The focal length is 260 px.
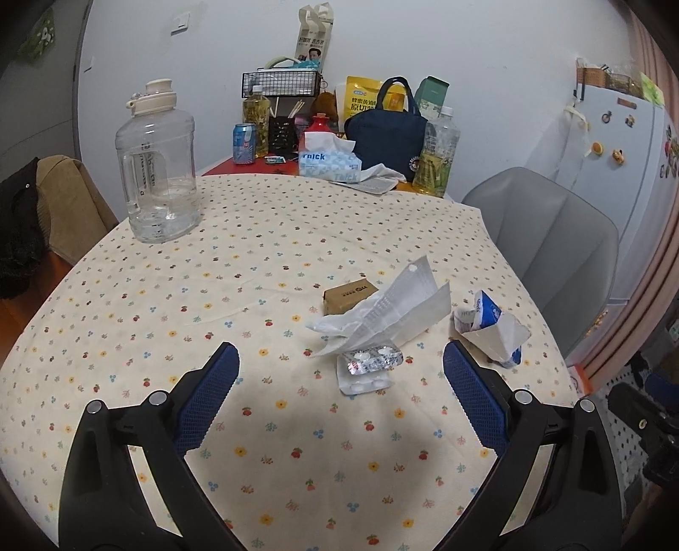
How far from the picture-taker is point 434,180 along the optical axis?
1.902 ft

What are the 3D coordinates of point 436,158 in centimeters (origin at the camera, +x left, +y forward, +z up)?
(-23.0, 54.6, 26.8)

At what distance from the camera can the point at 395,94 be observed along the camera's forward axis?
0.654 metres

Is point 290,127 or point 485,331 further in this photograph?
point 290,127

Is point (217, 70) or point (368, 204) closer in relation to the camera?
point (368, 204)

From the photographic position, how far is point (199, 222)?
35.6cm

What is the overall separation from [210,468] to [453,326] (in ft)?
0.836

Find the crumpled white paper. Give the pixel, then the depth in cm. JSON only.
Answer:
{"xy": [391, 314], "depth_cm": 15.8}

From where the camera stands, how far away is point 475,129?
84.1 cm

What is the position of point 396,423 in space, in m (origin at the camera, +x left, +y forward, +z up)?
(-0.042, 0.165, -0.112)

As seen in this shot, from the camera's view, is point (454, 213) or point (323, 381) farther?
point (454, 213)

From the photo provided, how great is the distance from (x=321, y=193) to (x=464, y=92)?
2.620ft

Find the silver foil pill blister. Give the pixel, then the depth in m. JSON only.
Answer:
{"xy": [374, 360], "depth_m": 0.170}

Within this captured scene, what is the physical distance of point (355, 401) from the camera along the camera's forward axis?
0.585ft

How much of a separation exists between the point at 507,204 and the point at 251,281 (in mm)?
660

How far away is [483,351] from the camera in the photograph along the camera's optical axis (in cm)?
20.5

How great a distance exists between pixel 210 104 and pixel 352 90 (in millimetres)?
578

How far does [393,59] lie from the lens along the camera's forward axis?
0.707 meters

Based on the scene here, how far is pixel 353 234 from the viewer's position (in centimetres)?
38.1
